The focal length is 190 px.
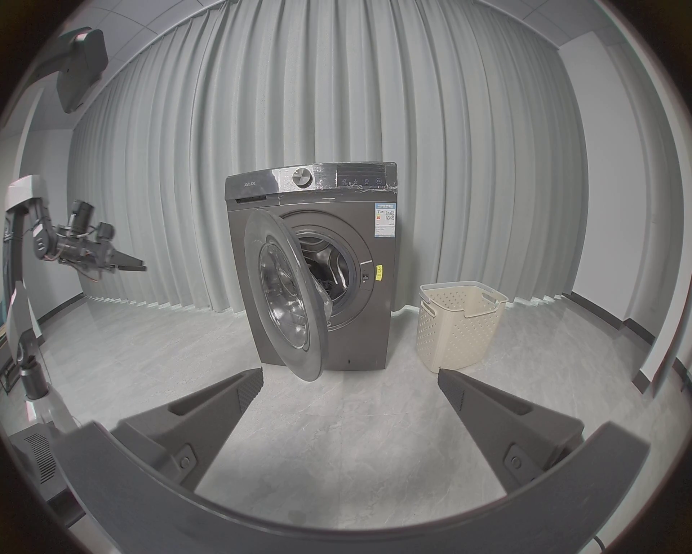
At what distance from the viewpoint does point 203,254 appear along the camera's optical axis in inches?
43.89

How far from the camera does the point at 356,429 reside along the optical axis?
0.537m

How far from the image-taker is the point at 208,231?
3.648 feet

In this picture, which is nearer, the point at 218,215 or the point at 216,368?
the point at 216,368

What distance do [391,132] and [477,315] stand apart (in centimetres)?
106.2

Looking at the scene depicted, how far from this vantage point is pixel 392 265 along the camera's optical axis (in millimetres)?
622

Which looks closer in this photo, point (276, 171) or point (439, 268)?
point (276, 171)

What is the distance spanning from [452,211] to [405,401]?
3.592 ft

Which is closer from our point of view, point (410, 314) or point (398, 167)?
point (398, 167)

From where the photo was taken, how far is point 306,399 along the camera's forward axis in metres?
0.654

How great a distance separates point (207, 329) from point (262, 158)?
1.171 meters

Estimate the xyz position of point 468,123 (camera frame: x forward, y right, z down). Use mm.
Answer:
(836, 772, -966)

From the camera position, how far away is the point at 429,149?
93.5 centimetres

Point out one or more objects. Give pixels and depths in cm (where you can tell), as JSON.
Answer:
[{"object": "cream perforated laundry basket", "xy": [462, 324], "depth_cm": 64.9}, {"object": "door", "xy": [284, 296]}]

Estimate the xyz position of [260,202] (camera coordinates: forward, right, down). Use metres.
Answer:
(0.562, -0.284, -0.245)

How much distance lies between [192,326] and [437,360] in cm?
153.5

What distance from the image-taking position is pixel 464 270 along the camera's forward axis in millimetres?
1180

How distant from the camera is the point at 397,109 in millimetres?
841
